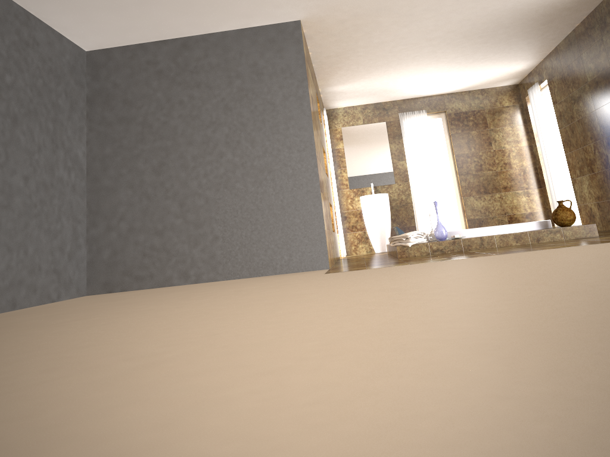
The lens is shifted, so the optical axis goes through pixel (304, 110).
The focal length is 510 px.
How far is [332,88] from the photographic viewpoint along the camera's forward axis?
785 centimetres

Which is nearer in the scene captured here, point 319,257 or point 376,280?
point 376,280

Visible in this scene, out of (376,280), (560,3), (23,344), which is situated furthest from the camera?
(560,3)

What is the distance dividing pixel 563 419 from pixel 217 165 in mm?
4632

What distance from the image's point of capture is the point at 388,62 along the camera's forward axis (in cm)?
697

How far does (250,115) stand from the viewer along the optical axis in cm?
517

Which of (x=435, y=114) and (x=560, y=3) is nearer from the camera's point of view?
(x=560, y=3)

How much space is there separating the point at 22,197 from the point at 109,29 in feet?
5.92

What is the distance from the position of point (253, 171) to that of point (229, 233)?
0.63 m

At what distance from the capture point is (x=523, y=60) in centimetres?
755

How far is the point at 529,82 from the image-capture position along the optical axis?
8.28 metres

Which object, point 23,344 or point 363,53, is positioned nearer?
point 23,344

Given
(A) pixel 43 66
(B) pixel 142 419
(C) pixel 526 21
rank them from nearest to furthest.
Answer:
1. (B) pixel 142 419
2. (A) pixel 43 66
3. (C) pixel 526 21

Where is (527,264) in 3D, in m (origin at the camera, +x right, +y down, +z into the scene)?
(1.20, 0.83, 2.78)

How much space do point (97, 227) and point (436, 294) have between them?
4.06 metres

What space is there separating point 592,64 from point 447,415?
6475mm

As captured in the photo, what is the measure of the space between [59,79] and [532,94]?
673cm

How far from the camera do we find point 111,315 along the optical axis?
2.59 m

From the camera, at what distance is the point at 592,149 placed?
6.45 m

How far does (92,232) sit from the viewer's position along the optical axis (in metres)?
5.04

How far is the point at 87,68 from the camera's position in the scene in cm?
548

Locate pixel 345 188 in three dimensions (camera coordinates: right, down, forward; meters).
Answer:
(0.68, 1.33, 8.68)

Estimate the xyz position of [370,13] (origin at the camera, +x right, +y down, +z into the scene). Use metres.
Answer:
(0.69, -1.01, 5.41)
